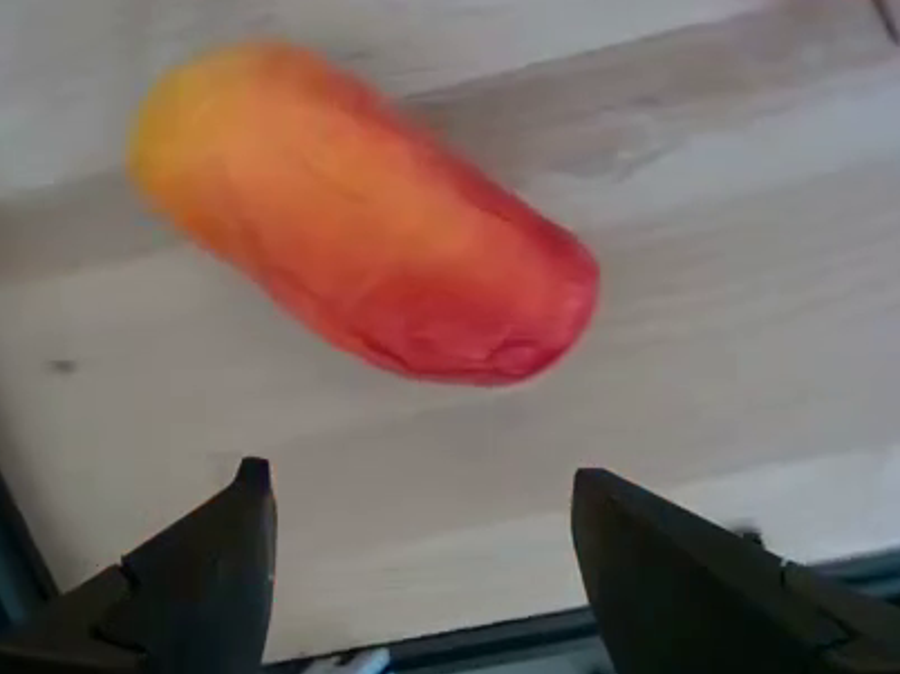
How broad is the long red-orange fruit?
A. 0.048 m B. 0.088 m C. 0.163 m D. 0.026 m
A
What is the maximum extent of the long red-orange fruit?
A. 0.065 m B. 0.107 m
B
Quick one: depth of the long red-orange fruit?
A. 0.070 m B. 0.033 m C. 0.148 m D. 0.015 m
C
